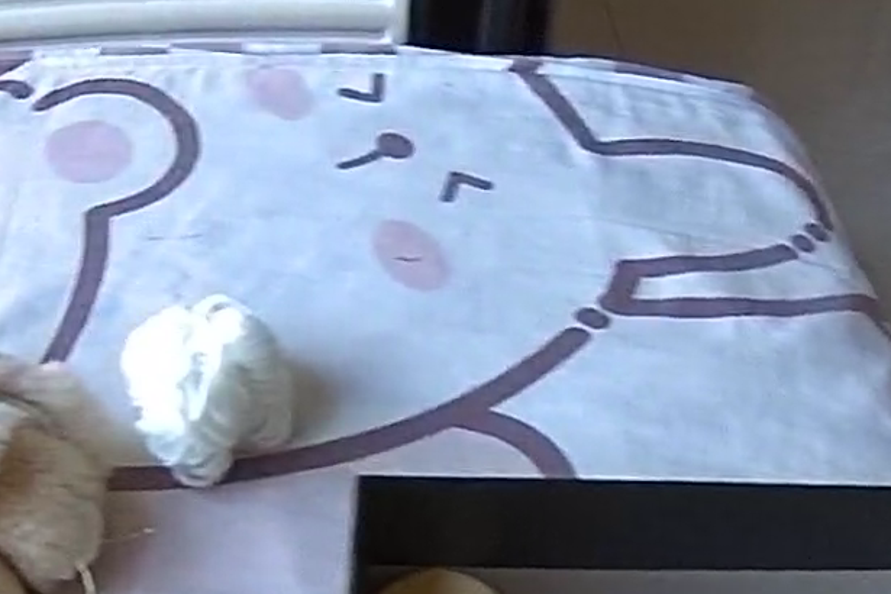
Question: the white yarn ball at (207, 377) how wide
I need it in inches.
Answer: Around 2.1 inches across.

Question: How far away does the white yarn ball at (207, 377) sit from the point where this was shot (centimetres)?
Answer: Looks like 32.9 centimetres.

